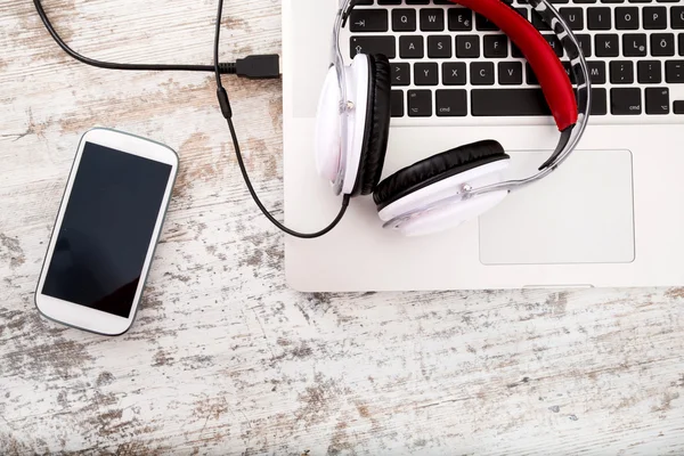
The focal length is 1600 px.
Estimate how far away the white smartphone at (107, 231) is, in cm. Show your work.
Opposite edges: (137, 135), (79, 329)
Real size across the view ≈ 13.3 cm
Apparent size = √((137 - 79)² + (329 - 135)²) = 202 px
Distance = focal length × real size / apparent size = 1600 × 13.3 / 202 = 105.3 cm
